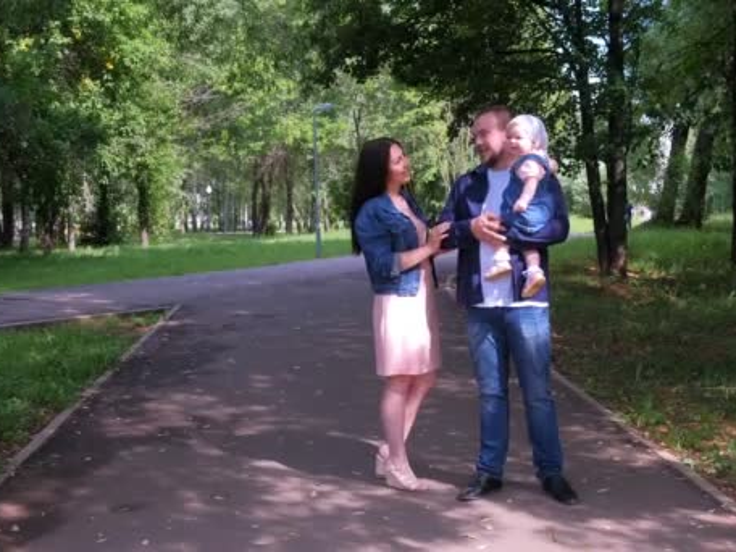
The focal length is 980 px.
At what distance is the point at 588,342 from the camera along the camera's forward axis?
10367 mm

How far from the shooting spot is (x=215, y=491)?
5267mm

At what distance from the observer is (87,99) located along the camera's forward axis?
82.5 feet

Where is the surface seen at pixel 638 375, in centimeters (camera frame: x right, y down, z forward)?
(229, 84, 828)

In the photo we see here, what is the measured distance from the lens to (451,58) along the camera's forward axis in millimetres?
15692

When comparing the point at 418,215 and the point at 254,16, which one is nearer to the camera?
the point at 418,215

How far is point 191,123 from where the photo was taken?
40.0m

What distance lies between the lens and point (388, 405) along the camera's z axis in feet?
17.0

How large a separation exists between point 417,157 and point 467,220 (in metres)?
46.2

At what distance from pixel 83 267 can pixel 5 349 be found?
1350 cm

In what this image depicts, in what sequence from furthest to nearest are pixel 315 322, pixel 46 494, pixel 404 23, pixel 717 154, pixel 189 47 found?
pixel 189 47
pixel 717 154
pixel 404 23
pixel 315 322
pixel 46 494

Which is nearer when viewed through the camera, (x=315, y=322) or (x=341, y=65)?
(x=315, y=322)

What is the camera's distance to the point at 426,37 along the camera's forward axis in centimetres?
1616

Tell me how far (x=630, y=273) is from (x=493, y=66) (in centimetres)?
475

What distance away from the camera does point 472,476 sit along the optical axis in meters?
5.45

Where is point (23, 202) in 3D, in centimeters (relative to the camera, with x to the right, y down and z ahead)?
(-1048, -223, 2964)

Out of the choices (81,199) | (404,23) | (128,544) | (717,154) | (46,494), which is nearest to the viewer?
(128,544)

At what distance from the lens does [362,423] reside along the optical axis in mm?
6828

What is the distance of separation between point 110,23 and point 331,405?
18093 millimetres

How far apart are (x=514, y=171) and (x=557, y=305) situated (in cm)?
874

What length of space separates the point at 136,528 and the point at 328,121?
43503mm

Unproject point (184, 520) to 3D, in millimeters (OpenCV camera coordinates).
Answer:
(-899, 1200, 4786)
